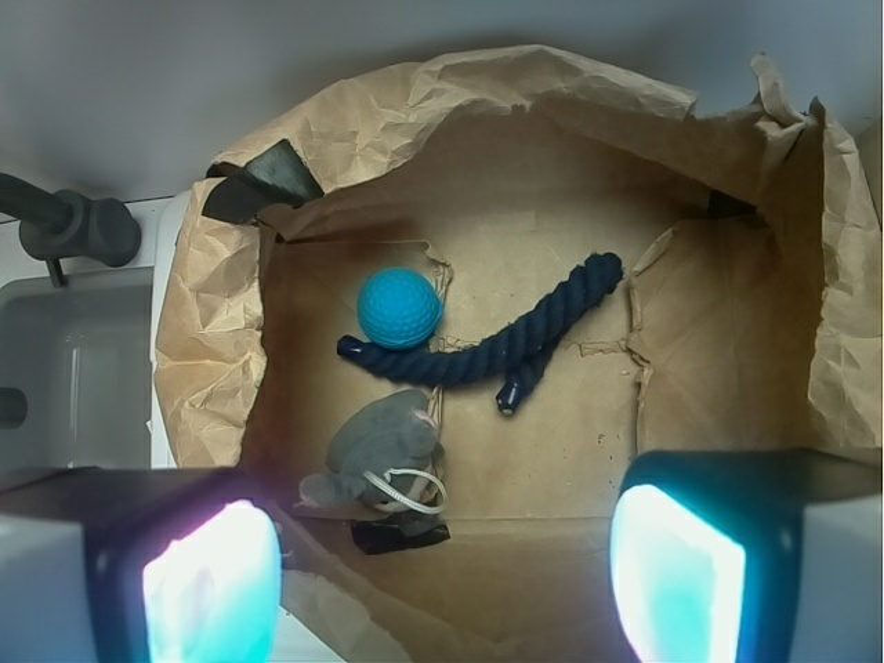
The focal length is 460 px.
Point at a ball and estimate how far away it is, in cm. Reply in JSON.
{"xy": [401, 304], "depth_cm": 21.7}
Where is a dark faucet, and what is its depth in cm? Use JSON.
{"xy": [65, 224], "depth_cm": 25.6}
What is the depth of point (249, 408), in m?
0.151
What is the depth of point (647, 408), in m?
0.231
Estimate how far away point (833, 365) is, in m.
0.129
